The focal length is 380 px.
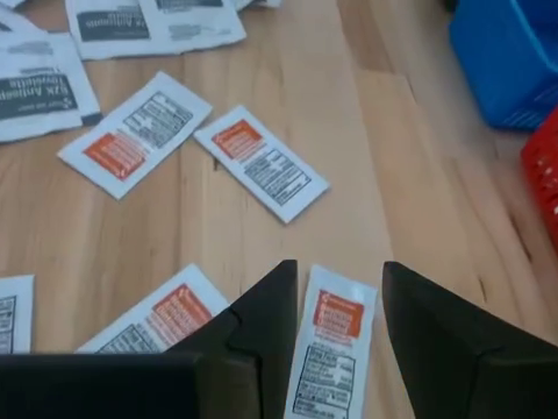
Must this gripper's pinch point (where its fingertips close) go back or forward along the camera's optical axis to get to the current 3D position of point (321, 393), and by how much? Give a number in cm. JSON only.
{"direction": "forward", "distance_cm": 3.5}

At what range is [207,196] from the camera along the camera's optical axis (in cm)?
17.1

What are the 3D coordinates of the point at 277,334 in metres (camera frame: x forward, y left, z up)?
(0.071, 0.000, -0.023)

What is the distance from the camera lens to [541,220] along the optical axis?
20.4 centimetres

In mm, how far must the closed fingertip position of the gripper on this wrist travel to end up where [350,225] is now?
73

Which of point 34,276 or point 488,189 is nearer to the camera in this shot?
point 34,276

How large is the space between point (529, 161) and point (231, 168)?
0.561 ft

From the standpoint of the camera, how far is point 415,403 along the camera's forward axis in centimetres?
8.2

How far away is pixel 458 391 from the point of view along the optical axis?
0.06 metres

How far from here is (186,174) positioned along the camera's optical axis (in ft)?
0.57

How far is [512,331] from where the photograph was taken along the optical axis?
6.4cm

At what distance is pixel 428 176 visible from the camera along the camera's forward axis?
20.2 centimetres

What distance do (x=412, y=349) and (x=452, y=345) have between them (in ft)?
0.06

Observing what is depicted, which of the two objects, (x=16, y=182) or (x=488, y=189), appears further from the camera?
(x=488, y=189)

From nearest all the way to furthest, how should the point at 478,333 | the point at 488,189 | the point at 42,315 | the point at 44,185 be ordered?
the point at 478,333
the point at 42,315
the point at 44,185
the point at 488,189

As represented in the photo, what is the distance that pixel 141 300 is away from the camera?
146mm

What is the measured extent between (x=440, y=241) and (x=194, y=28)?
17.4 centimetres

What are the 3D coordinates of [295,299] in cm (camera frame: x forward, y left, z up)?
(9.5, -0.4, -2.3)

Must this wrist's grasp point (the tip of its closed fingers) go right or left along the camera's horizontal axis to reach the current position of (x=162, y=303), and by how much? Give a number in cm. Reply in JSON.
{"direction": "left", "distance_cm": 6.2}

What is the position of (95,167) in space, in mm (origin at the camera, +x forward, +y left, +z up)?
(166, 77, 18)

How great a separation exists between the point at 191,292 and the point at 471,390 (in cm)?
11.3

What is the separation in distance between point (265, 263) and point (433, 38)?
208 mm

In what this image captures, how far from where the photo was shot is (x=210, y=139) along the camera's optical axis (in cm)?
18.4

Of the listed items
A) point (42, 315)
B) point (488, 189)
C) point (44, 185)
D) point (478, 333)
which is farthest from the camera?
point (488, 189)

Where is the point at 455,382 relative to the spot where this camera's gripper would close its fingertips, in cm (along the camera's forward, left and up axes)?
(-4.4, -1.2, -1.2)

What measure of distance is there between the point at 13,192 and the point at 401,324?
15.3 centimetres

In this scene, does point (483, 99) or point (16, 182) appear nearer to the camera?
point (16, 182)
